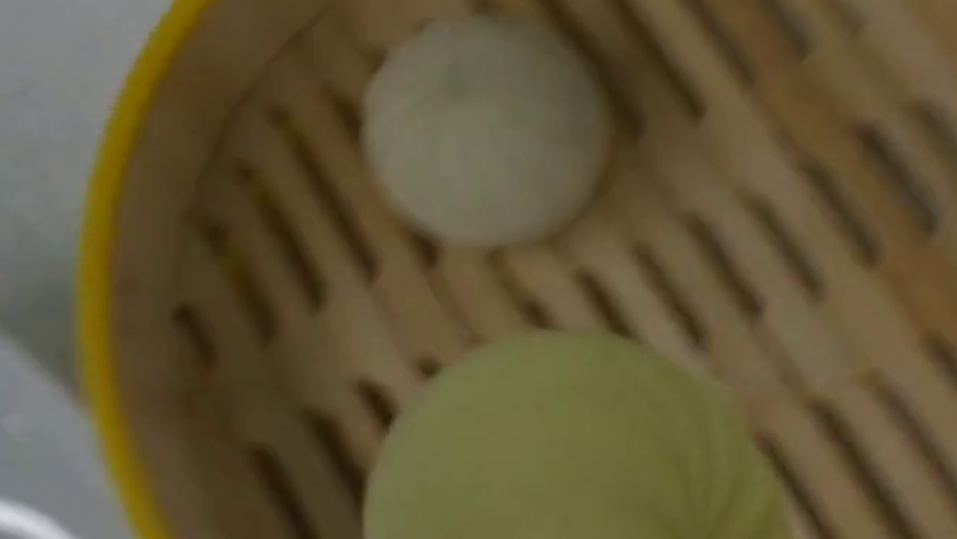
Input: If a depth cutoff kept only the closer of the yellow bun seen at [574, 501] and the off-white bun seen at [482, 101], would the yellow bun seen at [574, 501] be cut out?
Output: No.
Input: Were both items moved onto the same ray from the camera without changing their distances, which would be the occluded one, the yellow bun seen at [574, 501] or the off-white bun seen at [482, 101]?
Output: The off-white bun.
